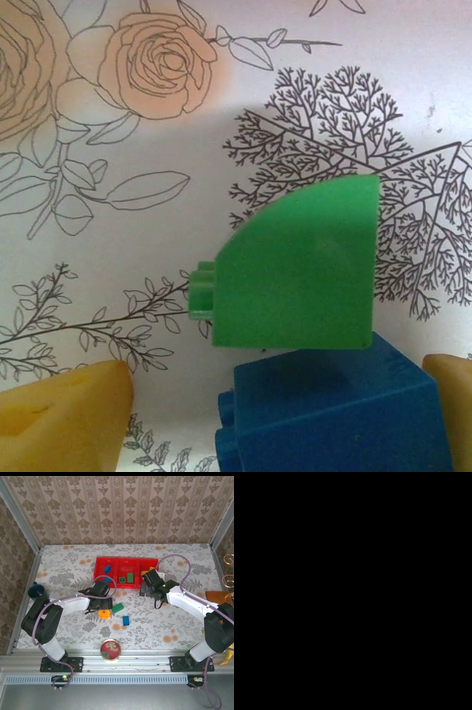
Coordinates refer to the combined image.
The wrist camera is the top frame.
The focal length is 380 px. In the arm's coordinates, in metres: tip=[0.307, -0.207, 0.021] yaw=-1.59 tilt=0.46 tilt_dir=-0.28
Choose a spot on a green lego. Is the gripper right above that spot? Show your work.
Green lego: at (294, 267)
Spot straight below the gripper: (275, 377)
Offset right in the picture ≈ 0.000 m
Offset up in the picture ≈ 0.030 m
Picture right, in the arm's axes = (cos(yaw), sin(yaw)) = (cos(-1.59), sin(-1.59)) = (-0.019, -1.000)
Picture up, in the arm's axes = (-sin(yaw), cos(yaw)) = (1.000, -0.019)
Move = offset right × picture right + offset up × picture up = 0.000 × (-0.019, -1.000) + 0.030 × (1.000, -0.019) = (0.030, -0.001) m
Goal = tip + move = (0.307, -0.207) + (0.030, -0.001) = (0.337, -0.208) m
Length of the move = √(0.030² + (-0.001)²) = 0.030 m
Lined up (within 0.02 m)? 0.030 ≥ 0.02, so no
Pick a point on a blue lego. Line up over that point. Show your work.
Blue lego: at (328, 414)
Spot straight below the gripper: (275, 377)
Offset right in the picture ≈ 0.006 m
Offset up in the picture ≈ 0.002 m
Picture right, in the arm's axes = (cos(yaw), sin(yaw)) = (cos(-1.59), sin(-1.59)) = (-0.019, -1.000)
Picture up, in the arm's axes = (-sin(yaw), cos(yaw)) = (1.000, -0.019)
Move = offset right × picture right + offset up × picture up = 0.006 × (-0.019, -1.000) + 0.002 × (1.000, -0.019) = (0.002, -0.006) m
Goal = tip + move = (0.307, -0.207) + (0.002, -0.006) = (0.309, -0.213) m
Length of the move = √(0.002² + (-0.006)²) = 0.006 m
Lined up to begin with (within 0.02 m)? 0.006 < 0.02, so yes
